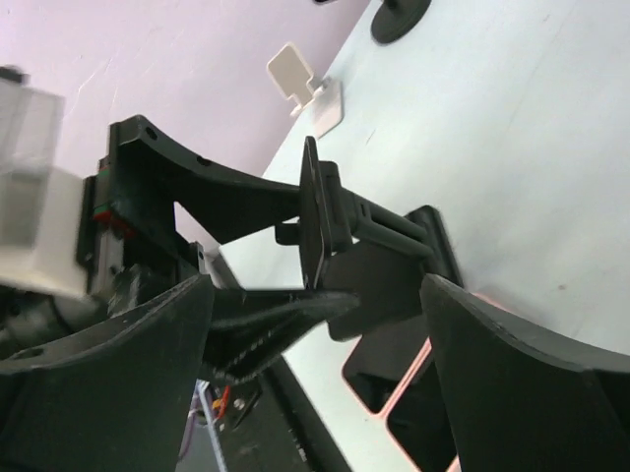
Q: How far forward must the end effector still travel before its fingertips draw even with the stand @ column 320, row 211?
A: 4.3 centimetres
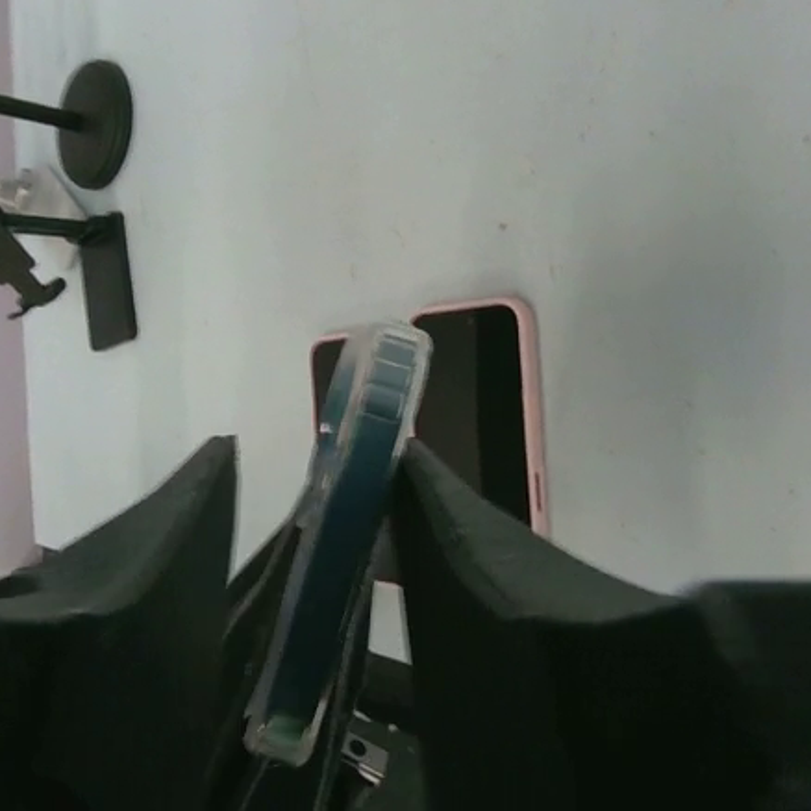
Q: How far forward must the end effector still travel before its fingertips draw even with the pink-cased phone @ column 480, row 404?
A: 14.7 centimetres
